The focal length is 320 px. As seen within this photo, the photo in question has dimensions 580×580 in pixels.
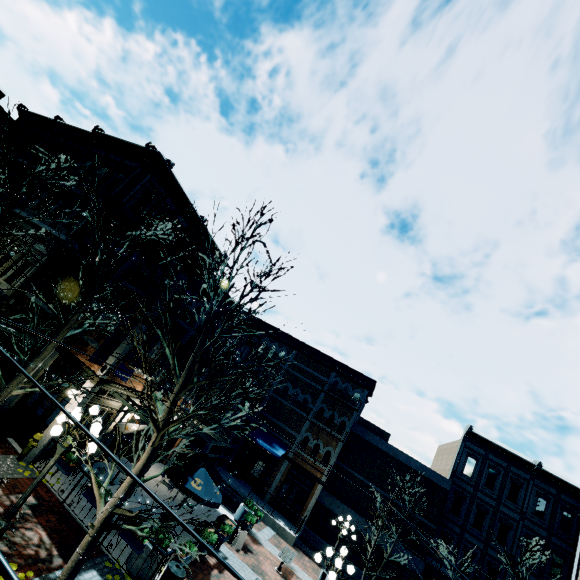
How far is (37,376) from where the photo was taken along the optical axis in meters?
13.5

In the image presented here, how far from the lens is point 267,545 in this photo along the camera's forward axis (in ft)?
60.5

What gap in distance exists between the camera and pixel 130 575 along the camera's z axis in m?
9.62

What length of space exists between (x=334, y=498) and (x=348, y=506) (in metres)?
1.22

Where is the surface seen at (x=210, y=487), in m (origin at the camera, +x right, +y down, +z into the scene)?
(-3.24, 8.07, 13.30)

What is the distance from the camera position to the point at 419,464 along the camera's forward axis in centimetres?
2558

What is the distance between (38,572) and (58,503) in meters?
3.14

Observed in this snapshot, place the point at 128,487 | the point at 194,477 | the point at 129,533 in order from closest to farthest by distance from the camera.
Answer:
the point at 128,487
the point at 129,533
the point at 194,477

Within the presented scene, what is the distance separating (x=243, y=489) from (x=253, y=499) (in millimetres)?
1176

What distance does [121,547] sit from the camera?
1060 cm

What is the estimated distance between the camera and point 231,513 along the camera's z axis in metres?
19.6

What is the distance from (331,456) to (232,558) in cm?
1192

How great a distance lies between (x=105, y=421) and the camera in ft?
47.8

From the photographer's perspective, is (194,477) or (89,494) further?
(194,477)

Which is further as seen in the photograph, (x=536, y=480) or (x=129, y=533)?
(x=536, y=480)

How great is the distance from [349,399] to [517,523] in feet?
47.8

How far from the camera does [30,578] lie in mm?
7686

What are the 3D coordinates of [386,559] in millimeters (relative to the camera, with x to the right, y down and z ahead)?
(5371, 14990, 18157)

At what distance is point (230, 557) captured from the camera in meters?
14.5

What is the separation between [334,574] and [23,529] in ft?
29.2

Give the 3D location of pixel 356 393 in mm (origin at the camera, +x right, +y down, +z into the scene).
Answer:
(5574, 8684, 26973)

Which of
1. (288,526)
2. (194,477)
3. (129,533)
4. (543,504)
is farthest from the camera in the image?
(543,504)

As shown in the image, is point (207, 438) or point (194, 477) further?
point (207, 438)
